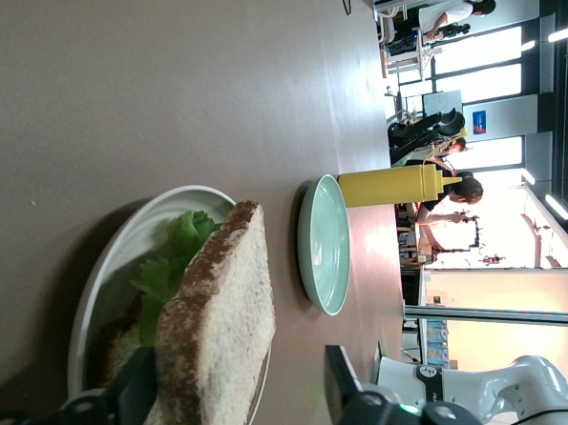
Between the bread at pixel (217, 327) and the plate at pixel (323, 235), the closer to the fingers is the bread.
